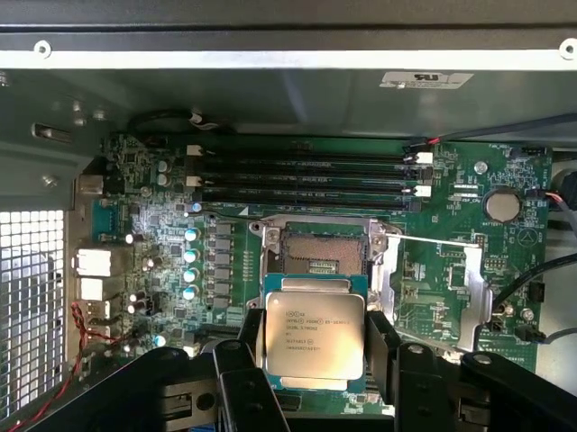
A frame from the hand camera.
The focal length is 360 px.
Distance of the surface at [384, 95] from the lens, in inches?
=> 6.0 in.
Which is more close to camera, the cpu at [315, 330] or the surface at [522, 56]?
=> The surface at [522, 56].
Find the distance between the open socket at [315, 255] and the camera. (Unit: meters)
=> 0.240 m.
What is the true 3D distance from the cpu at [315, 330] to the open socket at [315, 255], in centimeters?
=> 10.3 cm.
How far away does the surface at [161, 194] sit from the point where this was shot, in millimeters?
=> 258 mm.
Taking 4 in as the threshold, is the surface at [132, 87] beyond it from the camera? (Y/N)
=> Y.
